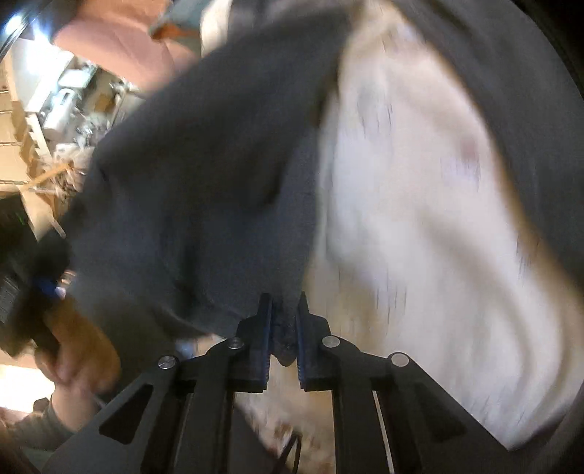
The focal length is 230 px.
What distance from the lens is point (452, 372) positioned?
87 mm

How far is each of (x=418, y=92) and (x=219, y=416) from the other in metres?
0.222

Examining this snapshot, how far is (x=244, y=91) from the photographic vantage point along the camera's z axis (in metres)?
0.146

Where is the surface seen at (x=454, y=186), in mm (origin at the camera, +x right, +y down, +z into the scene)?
(107, -35, 108)

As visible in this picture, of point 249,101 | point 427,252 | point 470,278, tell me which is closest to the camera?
point 470,278

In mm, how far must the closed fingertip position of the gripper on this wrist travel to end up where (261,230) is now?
57

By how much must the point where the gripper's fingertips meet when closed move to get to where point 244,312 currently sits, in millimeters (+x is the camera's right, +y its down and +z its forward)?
(-31, 15, 29)

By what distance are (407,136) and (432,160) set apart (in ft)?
0.093

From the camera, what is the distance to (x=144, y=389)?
5.1 cm

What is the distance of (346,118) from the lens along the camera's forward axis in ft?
0.569

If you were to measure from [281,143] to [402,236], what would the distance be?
0.362ft

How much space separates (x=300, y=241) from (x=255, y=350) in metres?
0.088

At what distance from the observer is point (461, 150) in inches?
4.19

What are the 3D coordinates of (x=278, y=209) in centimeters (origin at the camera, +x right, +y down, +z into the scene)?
(-0.4, -2.4, 16.1)

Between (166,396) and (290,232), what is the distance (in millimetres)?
125

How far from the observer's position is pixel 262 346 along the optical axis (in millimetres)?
81

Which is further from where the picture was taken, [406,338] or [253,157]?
[253,157]

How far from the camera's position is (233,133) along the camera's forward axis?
155 millimetres

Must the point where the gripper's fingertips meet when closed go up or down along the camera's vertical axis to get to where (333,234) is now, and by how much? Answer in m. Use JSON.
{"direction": "up", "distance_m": 0.042}

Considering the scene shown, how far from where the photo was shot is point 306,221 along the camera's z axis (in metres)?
0.156

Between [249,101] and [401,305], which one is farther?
[249,101]

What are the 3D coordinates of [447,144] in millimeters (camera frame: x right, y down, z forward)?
(113, -67, 114)

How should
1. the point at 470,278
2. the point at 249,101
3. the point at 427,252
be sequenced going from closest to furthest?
the point at 470,278 < the point at 427,252 < the point at 249,101

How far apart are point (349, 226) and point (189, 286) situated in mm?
134

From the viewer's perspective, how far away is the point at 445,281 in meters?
0.104

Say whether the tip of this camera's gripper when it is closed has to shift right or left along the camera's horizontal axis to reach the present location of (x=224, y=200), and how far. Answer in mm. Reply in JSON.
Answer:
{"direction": "left", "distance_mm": 46}

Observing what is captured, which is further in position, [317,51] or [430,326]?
[317,51]
